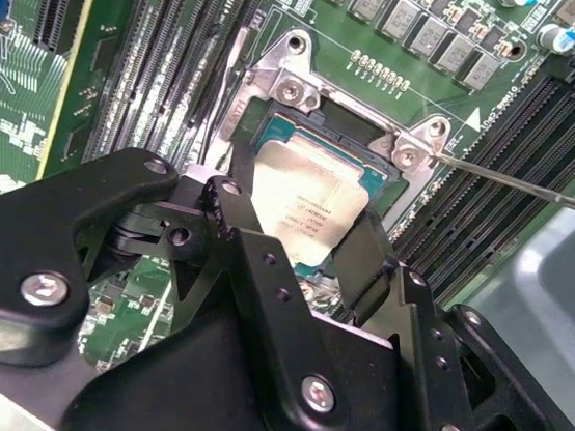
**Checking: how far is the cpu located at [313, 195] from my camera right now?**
Roughly 143 millimetres

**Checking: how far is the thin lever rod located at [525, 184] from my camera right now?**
Roughly 111 millimetres

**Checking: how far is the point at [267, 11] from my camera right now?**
Roughly 126 millimetres

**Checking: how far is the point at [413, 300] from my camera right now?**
Roughly 105 millimetres

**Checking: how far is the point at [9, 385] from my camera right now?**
Roughly 54 millimetres

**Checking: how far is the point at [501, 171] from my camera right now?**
Roughly 151 millimetres

